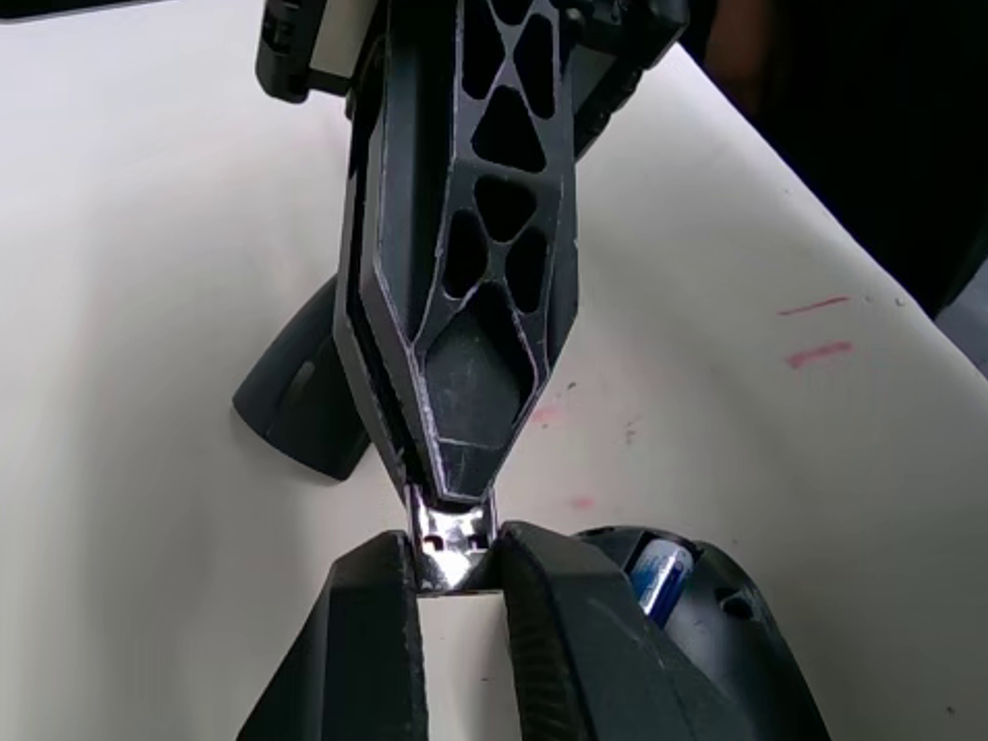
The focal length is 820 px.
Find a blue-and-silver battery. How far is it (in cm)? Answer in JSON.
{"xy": [661, 570], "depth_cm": 19.1}
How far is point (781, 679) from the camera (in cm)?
17.1
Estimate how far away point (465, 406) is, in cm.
9.9
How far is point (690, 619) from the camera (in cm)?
18.2
